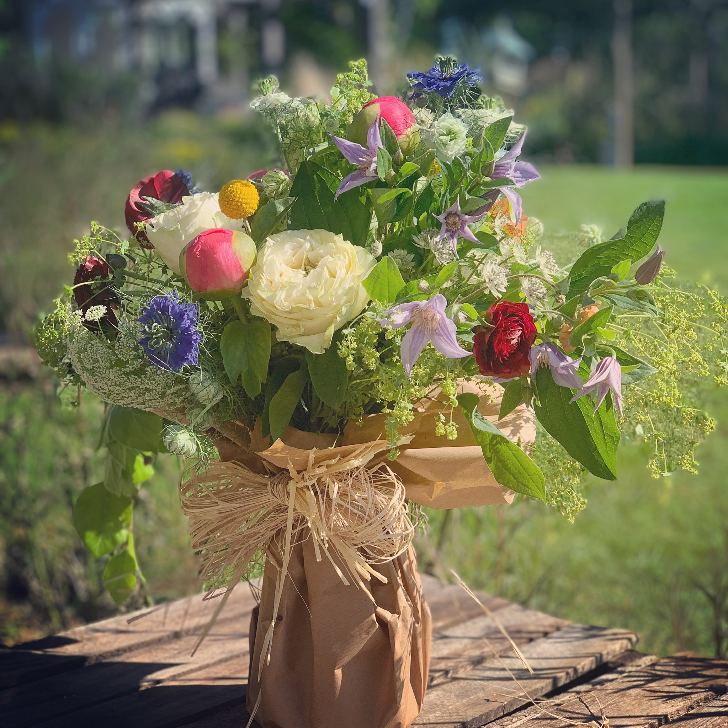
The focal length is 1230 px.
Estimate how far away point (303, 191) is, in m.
0.951
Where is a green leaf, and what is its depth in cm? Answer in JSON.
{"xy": [579, 425], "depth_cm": 92.3}
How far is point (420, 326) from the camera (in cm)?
87.1
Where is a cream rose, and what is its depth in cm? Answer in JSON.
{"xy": [308, 285], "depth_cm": 89.0}
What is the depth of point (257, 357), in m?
0.933
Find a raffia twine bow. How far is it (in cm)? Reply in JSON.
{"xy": [296, 507], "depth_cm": 100.6}
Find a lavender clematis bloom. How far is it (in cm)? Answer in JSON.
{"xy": [424, 329], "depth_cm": 87.0}
